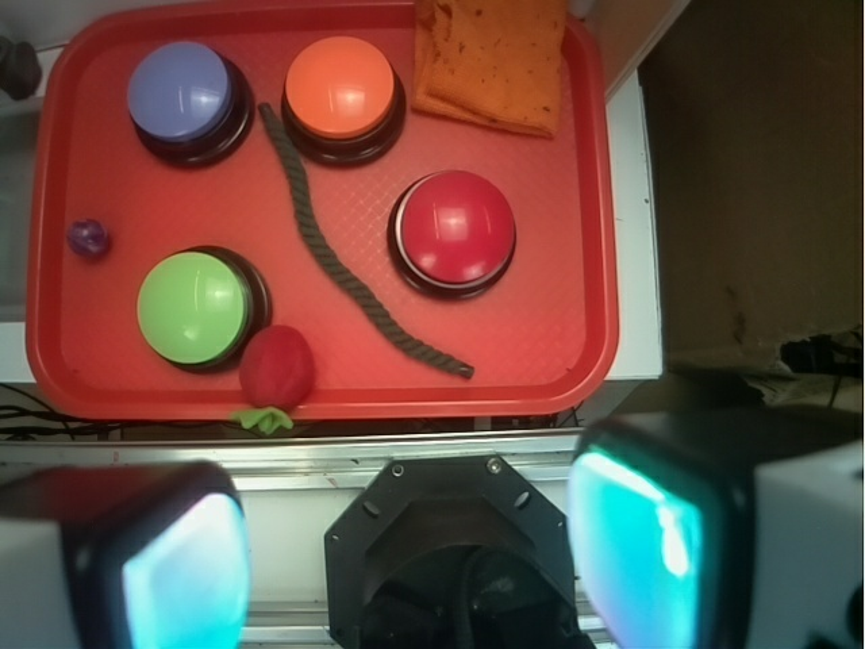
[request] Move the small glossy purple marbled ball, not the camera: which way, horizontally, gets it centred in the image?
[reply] Right
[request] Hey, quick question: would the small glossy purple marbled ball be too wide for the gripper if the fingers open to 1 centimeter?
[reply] Yes
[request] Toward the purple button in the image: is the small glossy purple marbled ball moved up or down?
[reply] Up
